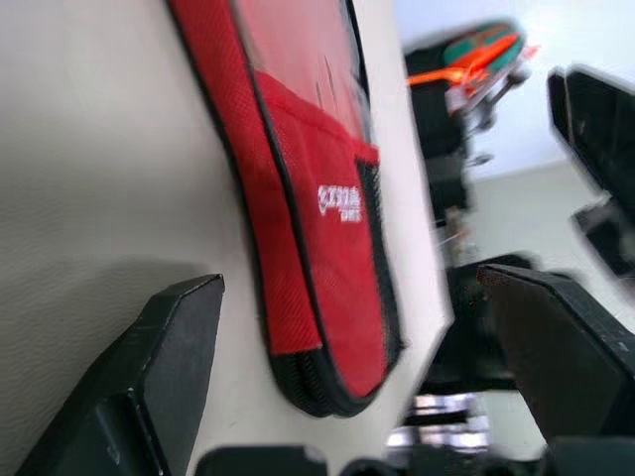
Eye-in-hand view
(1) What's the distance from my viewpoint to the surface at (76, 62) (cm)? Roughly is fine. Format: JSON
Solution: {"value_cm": 9}
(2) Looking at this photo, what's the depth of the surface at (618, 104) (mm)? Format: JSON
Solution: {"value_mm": 141}
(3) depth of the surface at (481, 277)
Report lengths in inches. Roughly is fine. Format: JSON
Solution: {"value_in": 4}
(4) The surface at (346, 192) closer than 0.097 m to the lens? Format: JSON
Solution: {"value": false}
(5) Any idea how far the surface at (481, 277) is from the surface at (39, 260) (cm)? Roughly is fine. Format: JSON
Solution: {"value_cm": 11}
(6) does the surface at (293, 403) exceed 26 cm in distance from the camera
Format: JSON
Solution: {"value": false}
